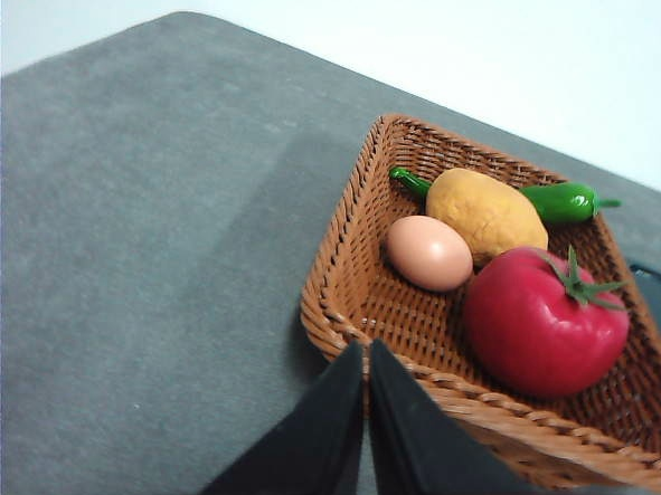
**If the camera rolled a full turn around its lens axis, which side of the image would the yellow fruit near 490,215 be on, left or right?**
right

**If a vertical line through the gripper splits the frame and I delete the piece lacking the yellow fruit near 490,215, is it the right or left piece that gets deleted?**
left

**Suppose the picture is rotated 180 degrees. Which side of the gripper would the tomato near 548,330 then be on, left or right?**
left

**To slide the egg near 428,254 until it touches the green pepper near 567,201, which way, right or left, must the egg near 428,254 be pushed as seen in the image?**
right

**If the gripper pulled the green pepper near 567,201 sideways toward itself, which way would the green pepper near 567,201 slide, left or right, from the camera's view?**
left

